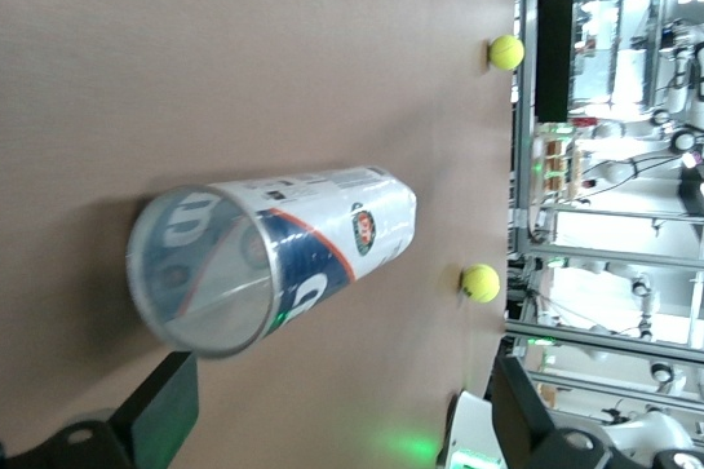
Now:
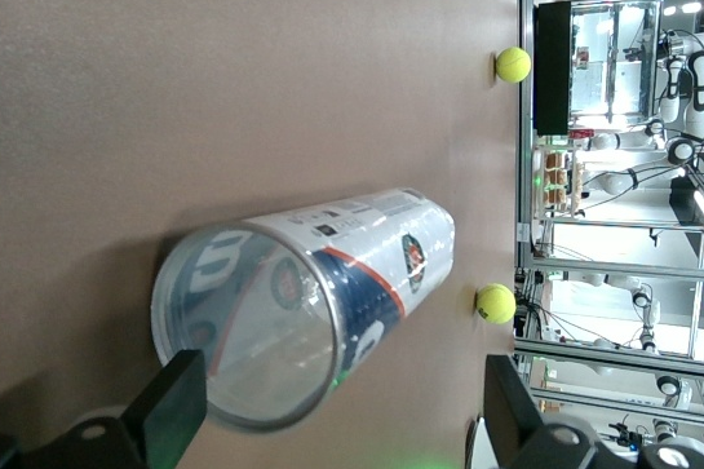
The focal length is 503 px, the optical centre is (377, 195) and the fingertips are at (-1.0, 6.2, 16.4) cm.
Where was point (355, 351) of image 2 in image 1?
[294, 298]
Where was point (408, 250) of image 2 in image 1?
[358, 217]
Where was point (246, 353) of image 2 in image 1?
[214, 299]
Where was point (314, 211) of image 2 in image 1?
[271, 180]
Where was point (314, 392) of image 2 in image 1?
[257, 329]
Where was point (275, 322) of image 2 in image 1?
[242, 278]
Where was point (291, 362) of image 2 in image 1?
[254, 306]
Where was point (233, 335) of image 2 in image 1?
[203, 283]
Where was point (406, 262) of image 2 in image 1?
[354, 228]
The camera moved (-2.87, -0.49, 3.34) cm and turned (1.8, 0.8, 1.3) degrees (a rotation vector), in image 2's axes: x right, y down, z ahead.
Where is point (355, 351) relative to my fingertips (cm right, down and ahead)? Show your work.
In image 1: (294, 298)
Lens distortion: small
With the camera's turn undone = (294, 298) rotated by (-1.8, -0.8, -1.3) degrees = (289, 317)
Shift in x = 289 - 355 = -66 px
Pixels from centre = 289 - 377 = -88 px
Depth = (focal length * move right - pixels from centre * move ahead) / shift = (503 * (-2.87) - (-88) * 3.34) / (-66) = (-1443.61 - (-293.92)) / (-66) = -1149.69 / (-66) = 17.4 cm
Right of the camera = (x - centre x) * depth / focal length = (355 - 377) * 17.4 / 503 = -0.8 cm
Down from the camera = (y - centre y) * depth / focal length = (351 - 195) * 17.4 / 503 = 5.4 cm
From the fingertips = (right, down, depth) - fingertips = (-0.8, 5.4, 17.4) - (-1.0, 6.2, 16.4) = (0.2, -0.8, 1.0) cm
If I closed now, would that point be between the fingertips? maybe
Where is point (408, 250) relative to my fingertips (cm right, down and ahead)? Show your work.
In image 1: (358, 217)
Lens distortion: small
With the camera's turn undone = (358, 217) rotated by (-1.8, -0.8, -1.3) degrees = (352, 233)
Shift in x = 352 - 408 = -56 px
Pixels from centre = 352 - 377 = -25 px
Depth = (focal length * move right - pixels from centre * move ahead) / shift = (503 * (-2.87) - (-25) * 3.34) / (-56) = (-1443.61 - (-83.5)) / (-56) = -1360.11 / (-56) = 24.3 cm
Right of the camera = (x - centre x) * depth / focal length = (408 - 377) * 24.3 / 503 = 1.5 cm
Down from the camera = (y - centre y) * depth / focal length = (250 - 195) * 24.3 / 503 = 2.7 cm
From the fingertips = (right, down, depth) - fingertips = (1.5, 2.7, 24.3) - (-1.0, 6.2, 16.4) = (2.5, -3.5, 7.9) cm
If I closed now, would that point be between the fingertips? no
